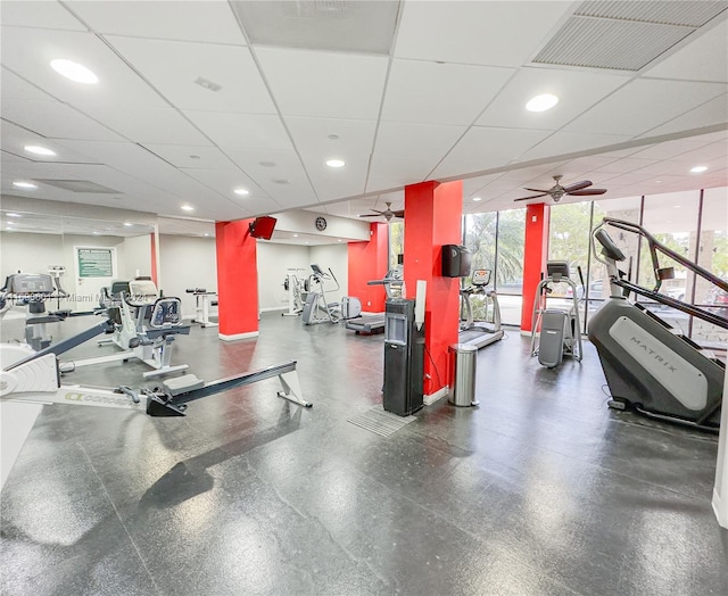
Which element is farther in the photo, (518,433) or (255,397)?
(255,397)

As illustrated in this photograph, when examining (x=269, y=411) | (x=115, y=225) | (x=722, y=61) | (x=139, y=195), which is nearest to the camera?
(x=722, y=61)

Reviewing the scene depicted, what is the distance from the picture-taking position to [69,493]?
230cm

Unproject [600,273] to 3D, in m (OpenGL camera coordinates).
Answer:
(5.91, 0.61, -7.86)

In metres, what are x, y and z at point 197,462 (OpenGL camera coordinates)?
(-1.42, -1.40, -2.67)

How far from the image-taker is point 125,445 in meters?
2.94

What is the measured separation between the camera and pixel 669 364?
3.32 meters

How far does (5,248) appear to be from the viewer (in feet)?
16.6

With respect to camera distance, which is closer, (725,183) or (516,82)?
(516,82)

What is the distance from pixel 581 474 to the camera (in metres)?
2.51

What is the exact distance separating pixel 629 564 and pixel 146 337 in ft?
17.5

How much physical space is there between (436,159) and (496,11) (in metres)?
1.75

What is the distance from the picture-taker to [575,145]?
107 inches

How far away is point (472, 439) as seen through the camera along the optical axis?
3.04 meters

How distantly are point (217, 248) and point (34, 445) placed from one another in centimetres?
510

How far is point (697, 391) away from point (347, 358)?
458 cm

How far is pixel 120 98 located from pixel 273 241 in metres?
9.54

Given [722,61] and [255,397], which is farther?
[255,397]

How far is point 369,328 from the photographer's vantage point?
782 cm

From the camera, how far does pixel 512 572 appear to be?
5.47ft

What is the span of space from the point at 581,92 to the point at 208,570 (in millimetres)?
3517

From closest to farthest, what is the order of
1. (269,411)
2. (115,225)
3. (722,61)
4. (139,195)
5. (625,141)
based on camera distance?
(722,61)
(625,141)
(269,411)
(139,195)
(115,225)

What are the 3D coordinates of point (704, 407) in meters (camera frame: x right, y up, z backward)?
(3.43, -1.11, -3.16)
